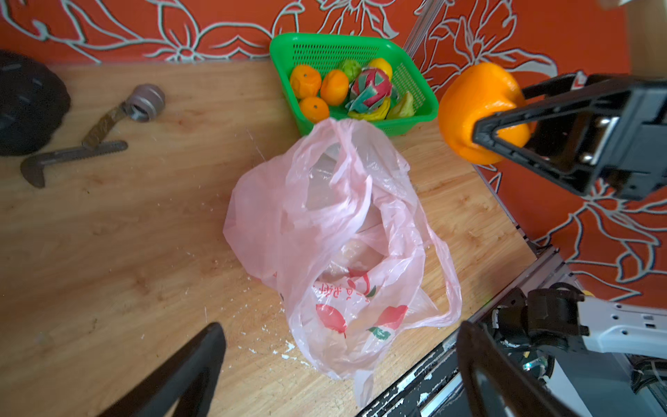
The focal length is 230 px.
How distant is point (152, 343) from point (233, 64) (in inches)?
21.39

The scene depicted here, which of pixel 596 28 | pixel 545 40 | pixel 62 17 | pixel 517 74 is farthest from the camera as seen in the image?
pixel 517 74

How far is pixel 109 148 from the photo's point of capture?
0.39 m

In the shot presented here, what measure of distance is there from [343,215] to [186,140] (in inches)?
16.39

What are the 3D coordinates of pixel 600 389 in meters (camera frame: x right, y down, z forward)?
(0.544, 0.370, 0.488)

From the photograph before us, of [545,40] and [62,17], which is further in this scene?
[545,40]

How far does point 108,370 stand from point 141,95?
38.5cm

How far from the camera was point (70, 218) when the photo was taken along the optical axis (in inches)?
13.34

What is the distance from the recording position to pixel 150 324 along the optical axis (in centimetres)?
31.7

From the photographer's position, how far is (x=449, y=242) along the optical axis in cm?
53.4

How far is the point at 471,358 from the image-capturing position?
0.08 meters

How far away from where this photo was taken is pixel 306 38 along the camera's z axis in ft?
1.78

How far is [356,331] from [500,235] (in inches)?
19.10

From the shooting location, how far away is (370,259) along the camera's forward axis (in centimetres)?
45.0

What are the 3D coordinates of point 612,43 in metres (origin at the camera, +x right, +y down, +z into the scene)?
(0.543, -0.291, 0.462)

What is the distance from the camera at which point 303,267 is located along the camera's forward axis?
0.606ft

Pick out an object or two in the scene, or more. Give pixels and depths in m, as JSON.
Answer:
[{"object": "large round orange fruit", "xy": [469, 101], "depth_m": 0.177}, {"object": "green perforated plastic basket", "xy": [325, 50], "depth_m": 0.579}]

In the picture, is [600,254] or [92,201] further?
[600,254]
